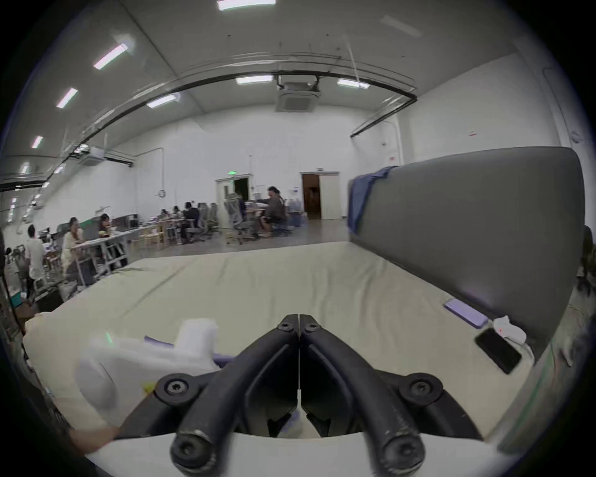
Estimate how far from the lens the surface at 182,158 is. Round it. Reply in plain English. In camera coordinates, the surface at 182,158 has a depth of 6.0 meters.
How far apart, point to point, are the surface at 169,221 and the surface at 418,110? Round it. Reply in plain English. The direct distance between the surface at 169,221 and the surface at 418,110 works out to 10.1 meters.
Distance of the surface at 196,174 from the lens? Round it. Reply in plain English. The camera sees the surface at 196,174 at a depth of 6.3 meters.
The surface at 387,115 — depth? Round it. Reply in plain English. Along the camera's viewing axis, the surface at 387,115 is 4.3 meters out.
